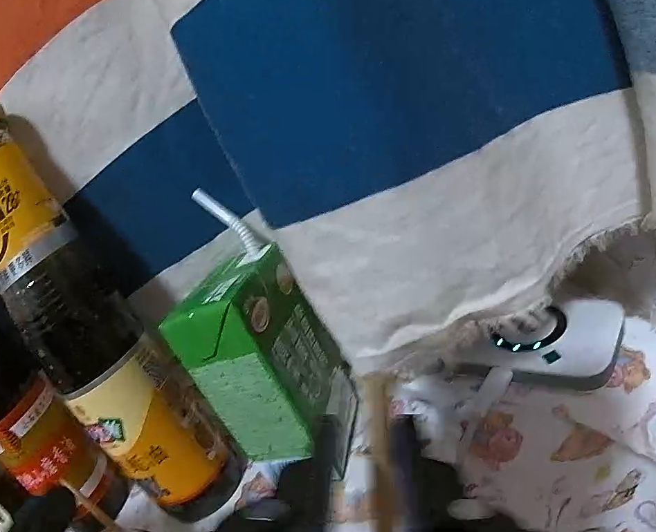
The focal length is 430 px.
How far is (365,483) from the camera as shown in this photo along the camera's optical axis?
0.608 feet

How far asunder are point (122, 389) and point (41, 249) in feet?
0.246

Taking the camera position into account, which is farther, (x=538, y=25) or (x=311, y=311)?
(x=311, y=311)

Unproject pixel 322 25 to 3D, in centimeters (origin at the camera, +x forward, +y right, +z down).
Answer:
(8.9, -0.3, -5.7)

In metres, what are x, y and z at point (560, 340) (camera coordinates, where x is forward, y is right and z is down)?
(0.184, 0.114, 0.034)

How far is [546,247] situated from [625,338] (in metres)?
0.113

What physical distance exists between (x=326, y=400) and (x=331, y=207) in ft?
0.418

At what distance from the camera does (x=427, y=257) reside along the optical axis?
10.8 cm

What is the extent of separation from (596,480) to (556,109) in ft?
0.693

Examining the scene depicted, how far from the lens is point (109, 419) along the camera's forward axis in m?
0.175

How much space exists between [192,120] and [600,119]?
0.177 m

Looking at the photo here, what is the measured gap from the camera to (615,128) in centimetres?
12.2

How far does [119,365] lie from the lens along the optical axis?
17.8 cm

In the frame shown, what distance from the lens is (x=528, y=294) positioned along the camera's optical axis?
11.6cm

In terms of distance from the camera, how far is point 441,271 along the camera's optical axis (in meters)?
0.109

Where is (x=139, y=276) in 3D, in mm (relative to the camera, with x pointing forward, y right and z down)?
(225, -107, 3)

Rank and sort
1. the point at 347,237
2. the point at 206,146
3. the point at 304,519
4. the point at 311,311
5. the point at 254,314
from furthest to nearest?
the point at 311,311
the point at 206,146
the point at 254,314
the point at 347,237
the point at 304,519

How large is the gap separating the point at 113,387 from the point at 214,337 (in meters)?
0.062

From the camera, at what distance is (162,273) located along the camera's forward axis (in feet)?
0.740

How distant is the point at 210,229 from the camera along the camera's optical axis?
0.703ft

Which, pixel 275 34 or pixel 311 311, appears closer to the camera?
pixel 275 34

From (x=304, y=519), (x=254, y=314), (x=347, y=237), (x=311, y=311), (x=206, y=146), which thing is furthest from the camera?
(x=311, y=311)
